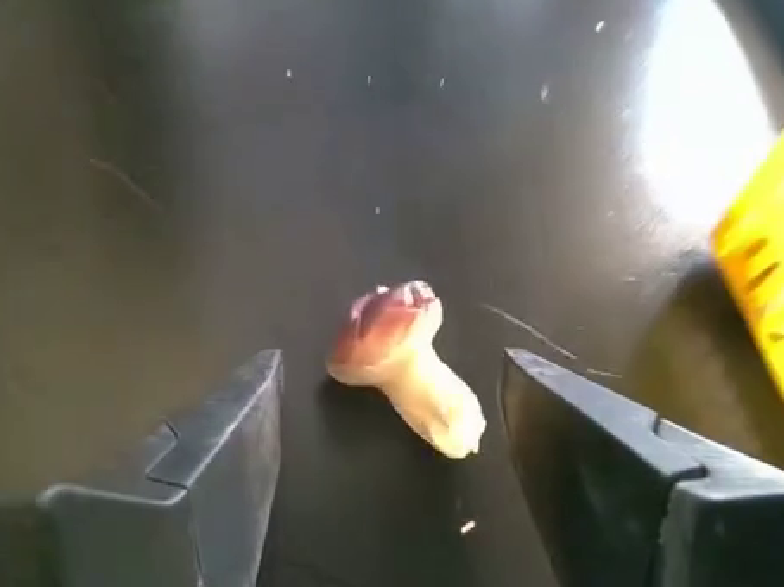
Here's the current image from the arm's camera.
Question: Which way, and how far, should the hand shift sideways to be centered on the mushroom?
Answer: 0.2 inches left.

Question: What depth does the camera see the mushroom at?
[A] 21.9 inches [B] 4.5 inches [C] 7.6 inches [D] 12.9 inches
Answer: [B] 4.5 inches

